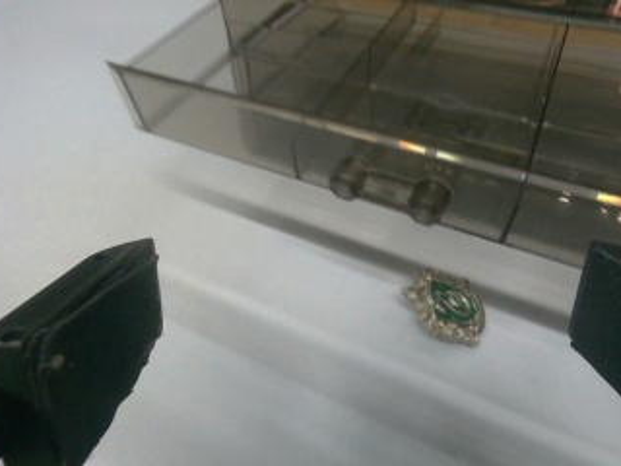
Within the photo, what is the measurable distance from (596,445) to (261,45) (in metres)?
0.224

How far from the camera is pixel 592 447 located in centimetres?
14.9

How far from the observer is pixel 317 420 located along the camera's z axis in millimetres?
161

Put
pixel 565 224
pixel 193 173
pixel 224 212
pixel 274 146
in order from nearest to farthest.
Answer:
pixel 565 224
pixel 274 146
pixel 224 212
pixel 193 173

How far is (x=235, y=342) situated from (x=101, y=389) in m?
0.119

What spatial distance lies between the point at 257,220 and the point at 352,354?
0.093 m

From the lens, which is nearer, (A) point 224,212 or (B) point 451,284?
(B) point 451,284

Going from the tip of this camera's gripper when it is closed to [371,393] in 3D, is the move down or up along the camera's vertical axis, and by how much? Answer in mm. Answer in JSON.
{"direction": "down", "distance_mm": 57}

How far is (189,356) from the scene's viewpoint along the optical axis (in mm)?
182

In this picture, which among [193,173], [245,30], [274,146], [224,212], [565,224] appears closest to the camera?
[565,224]

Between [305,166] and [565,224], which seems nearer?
[565,224]

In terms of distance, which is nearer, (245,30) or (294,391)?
(294,391)

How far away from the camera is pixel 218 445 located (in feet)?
0.515

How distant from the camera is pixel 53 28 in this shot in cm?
42.7

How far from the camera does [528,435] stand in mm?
153

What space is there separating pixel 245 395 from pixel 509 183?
12.6 cm

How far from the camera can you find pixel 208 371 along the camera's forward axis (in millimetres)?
177

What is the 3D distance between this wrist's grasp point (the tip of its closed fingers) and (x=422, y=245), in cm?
11.4

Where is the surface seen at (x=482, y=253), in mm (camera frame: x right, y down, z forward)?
(87, 10, 210)

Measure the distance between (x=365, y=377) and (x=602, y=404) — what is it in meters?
0.092

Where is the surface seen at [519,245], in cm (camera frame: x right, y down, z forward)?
(6.3, 0.4, 12.5)

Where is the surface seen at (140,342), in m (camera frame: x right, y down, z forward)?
(-0.032, 0.020, 0.079)

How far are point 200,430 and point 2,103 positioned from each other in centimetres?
31.3

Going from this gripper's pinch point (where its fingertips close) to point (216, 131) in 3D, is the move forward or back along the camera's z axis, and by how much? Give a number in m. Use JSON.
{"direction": "forward", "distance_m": 0.042}

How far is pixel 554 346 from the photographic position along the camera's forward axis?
0.176m

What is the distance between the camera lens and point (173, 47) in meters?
0.175

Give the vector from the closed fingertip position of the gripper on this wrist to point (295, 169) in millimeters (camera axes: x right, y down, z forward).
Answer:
(-17, -29, 37)
